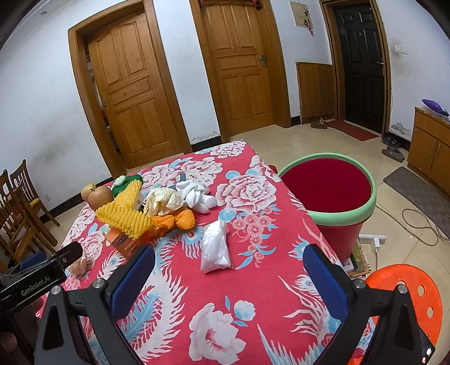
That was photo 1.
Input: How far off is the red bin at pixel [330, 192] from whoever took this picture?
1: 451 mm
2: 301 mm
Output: 1
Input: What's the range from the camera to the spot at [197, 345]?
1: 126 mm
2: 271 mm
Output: 1
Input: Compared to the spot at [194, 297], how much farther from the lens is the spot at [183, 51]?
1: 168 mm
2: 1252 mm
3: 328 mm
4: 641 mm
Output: 2
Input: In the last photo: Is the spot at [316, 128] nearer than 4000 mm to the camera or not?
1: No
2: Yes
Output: 2
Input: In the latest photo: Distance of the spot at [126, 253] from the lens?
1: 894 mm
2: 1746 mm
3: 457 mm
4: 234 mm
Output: 4
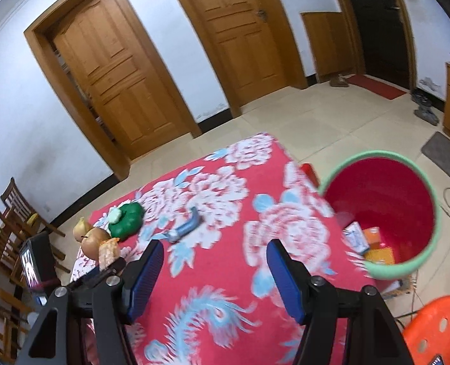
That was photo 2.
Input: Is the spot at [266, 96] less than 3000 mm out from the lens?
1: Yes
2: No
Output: 1
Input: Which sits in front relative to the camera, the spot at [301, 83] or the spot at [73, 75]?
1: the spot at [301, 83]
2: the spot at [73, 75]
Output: 2
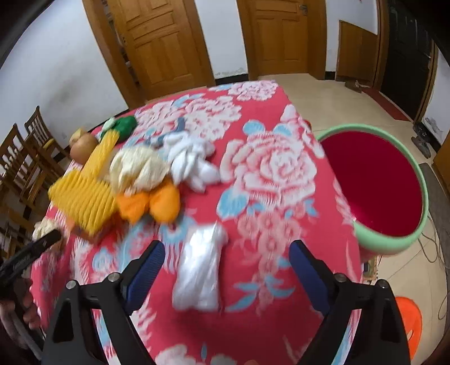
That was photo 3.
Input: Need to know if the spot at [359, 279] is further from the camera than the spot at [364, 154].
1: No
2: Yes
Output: 1
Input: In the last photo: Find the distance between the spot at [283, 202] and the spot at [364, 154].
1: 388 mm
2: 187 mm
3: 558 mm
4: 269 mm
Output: 4
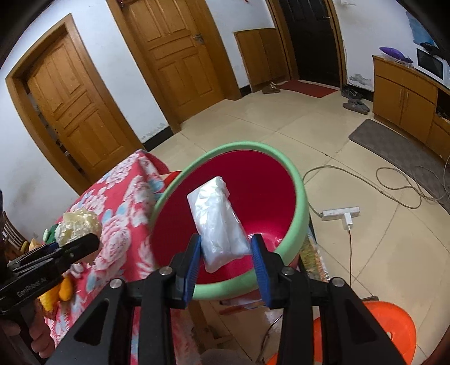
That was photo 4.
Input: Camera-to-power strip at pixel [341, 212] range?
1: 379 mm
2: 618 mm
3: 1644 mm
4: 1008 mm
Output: 2
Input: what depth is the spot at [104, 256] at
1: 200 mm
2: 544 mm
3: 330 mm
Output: 1
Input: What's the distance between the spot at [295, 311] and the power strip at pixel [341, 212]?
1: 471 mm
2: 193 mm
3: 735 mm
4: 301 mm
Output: 3
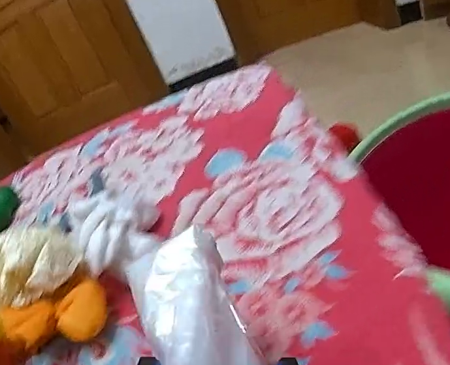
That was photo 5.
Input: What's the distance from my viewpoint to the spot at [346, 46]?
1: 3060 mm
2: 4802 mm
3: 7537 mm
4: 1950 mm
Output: 4
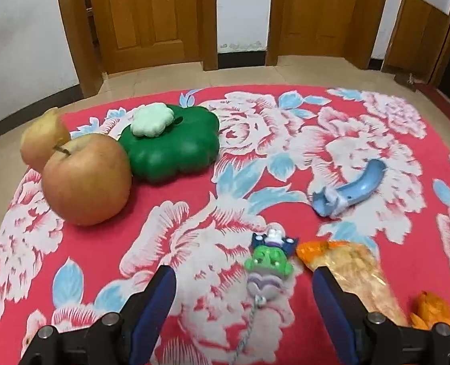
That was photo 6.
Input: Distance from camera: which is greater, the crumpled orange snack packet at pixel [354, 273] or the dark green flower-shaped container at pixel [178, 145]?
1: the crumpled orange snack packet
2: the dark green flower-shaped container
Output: 2
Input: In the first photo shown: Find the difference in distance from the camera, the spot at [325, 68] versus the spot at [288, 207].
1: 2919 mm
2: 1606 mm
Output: 2
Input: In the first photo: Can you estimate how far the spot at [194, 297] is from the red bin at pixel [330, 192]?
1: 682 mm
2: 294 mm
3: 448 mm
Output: 3
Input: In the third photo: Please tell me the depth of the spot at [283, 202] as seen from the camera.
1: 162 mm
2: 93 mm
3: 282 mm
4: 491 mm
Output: 1
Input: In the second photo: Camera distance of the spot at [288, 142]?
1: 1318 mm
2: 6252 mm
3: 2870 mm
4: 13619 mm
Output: 1
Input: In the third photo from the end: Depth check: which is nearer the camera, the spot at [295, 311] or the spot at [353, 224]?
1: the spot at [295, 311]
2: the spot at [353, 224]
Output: 1
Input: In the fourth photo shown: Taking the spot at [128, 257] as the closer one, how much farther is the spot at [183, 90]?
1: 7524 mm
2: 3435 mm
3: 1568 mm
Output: 3
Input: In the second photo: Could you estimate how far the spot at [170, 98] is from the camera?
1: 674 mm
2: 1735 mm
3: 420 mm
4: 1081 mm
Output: 2
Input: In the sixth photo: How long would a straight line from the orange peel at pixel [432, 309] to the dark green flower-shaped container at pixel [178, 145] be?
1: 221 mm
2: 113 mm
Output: 1
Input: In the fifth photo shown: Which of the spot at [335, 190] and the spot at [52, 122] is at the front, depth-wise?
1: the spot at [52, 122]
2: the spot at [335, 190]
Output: 2
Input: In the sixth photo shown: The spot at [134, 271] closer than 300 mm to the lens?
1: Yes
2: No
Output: 1
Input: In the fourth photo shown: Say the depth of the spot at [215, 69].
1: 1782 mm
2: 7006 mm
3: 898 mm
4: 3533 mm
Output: 1
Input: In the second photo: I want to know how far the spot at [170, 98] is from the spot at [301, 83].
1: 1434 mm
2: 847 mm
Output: 1
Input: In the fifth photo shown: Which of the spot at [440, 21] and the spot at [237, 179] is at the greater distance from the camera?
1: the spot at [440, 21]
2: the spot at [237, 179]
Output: 1
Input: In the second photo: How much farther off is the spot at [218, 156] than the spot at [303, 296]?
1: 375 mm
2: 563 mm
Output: 1
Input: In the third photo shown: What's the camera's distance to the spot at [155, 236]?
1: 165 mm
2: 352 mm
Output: 1
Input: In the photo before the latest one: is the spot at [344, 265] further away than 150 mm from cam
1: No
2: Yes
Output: 2
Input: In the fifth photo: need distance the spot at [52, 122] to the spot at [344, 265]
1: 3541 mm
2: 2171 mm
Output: 2
